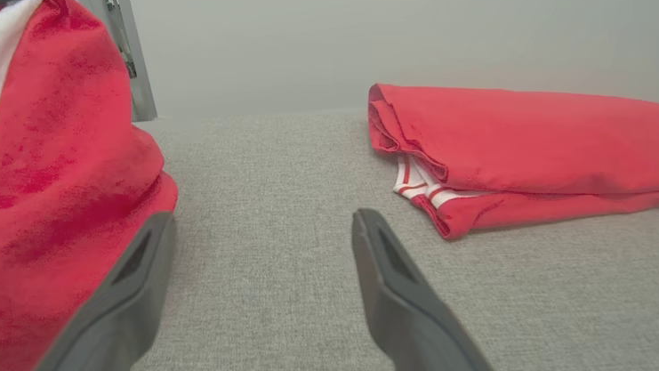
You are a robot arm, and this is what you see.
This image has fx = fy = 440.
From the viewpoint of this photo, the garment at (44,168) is 19 cm away.
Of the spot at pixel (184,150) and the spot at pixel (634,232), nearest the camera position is the spot at pixel (634,232).
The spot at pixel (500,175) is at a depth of 28 cm.
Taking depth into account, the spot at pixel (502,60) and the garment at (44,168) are 68 cm apart.
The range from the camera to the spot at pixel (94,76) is 22 cm.
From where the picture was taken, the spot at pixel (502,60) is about 71 cm away.
